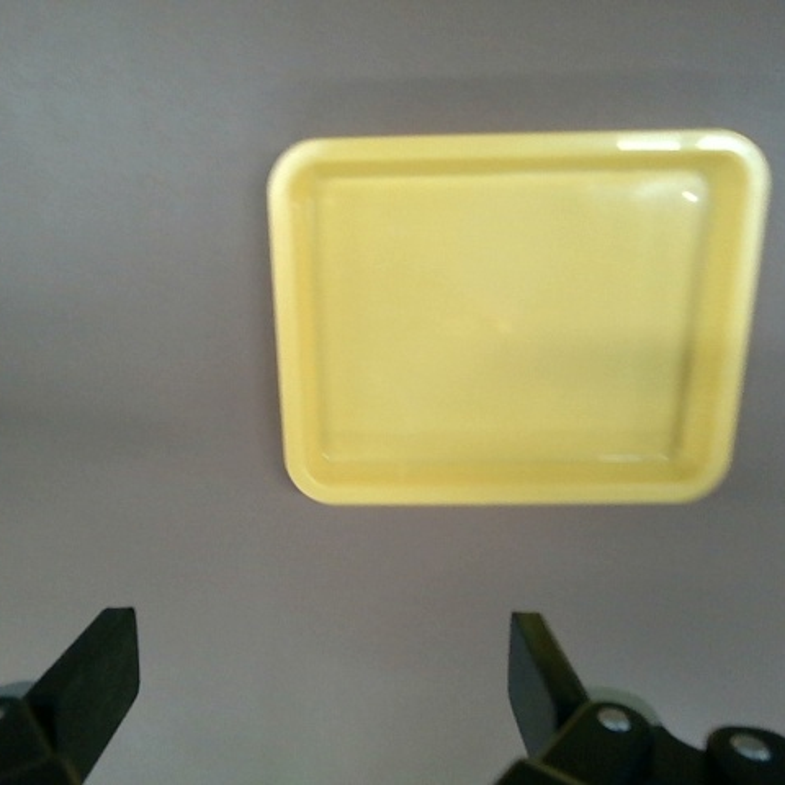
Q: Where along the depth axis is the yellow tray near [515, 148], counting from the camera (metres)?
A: 0.419 metres
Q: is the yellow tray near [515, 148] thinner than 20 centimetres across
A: no
